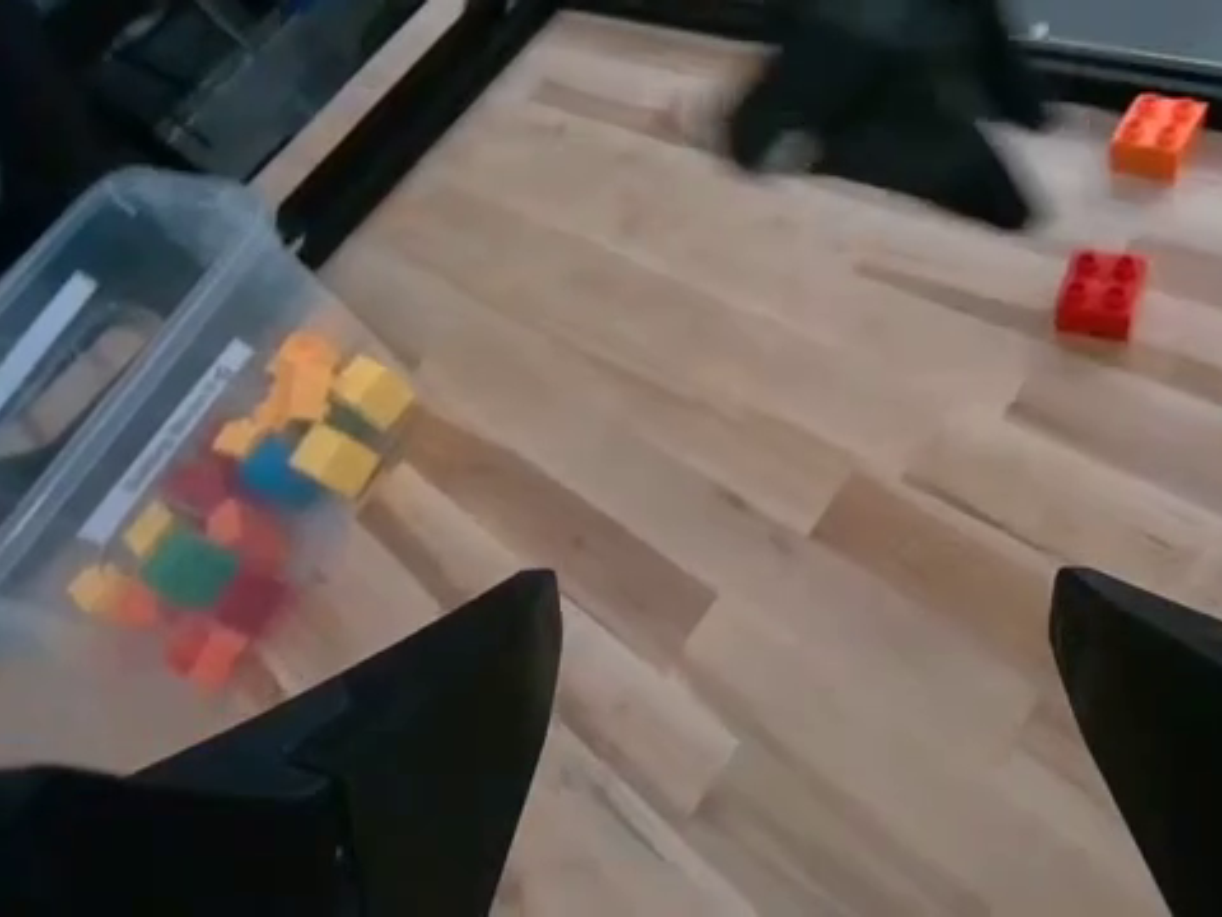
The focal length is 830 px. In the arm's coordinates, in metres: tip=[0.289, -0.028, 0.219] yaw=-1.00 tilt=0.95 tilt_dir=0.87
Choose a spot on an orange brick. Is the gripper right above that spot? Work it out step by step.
Orange brick: pixel (1159, 133)
Going straight down, the gripper lands at: (1017, 817)
Error right in the picture: about 0.113 m
Error up in the picture: about 0.287 m
Picture right, in the arm's axes = (cos(yaw), sin(yaw)) = (cos(-1.00), sin(-1.00)) = (0.540, -0.841)
Picture up, in the arm's axes = (-sin(yaw), cos(yaw)) = (0.841, 0.540)
Move = error right * picture right + error up * picture up = 0.113 * (0.540, -0.841) + 0.287 * (0.841, 0.540) = (0.302, 0.060) m
New position = tip + move = (0.289, -0.028) + (0.302, 0.060) = (0.591, 0.032) m
Length of the move = sqrt(0.302^2 + 0.060^2) = 0.308 m
Lined up (within 0.02 m)? 0.308 >= 0.02, so no
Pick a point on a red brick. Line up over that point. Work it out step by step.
Red brick: pixel (1101, 294)
Going straight down, the gripper lands at: (1017, 817)
Error right in the picture: about 0.070 m
Error up in the picture: about 0.205 m
Picture right, in the arm's axes = (cos(yaw), sin(yaw)) = (cos(-1.00), sin(-1.00)) = (0.540, -0.841)
Picture up, in the arm's axes = (-sin(yaw), cos(yaw)) = (0.841, 0.540)
Move = error right * picture right + error up * picture up = 0.070 * (0.540, -0.841) + 0.205 * (0.841, 0.540) = (0.210, 0.052) m
New position = tip + move = (0.289, -0.028) + (0.210, 0.052) = (0.499, 0.024) m
Length of the move = sqrt(0.210^2 + 0.052^2) = 0.216 m
Already lined up (within 0.02 m)? 0.216 >= 0.02, so no
